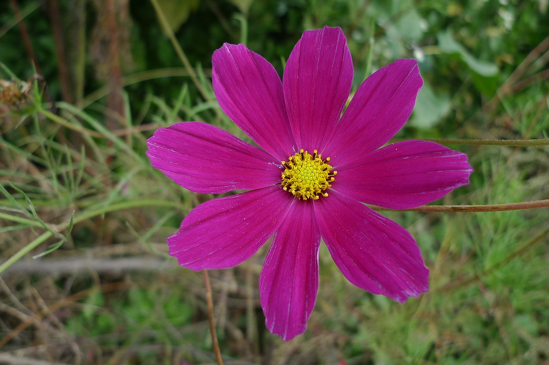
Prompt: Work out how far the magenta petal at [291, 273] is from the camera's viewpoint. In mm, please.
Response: ~126 millimeters

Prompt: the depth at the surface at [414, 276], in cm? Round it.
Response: ~12 centimeters

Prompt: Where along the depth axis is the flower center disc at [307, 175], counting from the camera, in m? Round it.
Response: ~0.14 meters

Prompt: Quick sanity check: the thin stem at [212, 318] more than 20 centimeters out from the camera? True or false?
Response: false

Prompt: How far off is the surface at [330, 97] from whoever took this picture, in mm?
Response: ~135 millimeters

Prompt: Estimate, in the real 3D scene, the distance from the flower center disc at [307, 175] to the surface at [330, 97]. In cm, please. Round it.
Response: ~2 centimeters

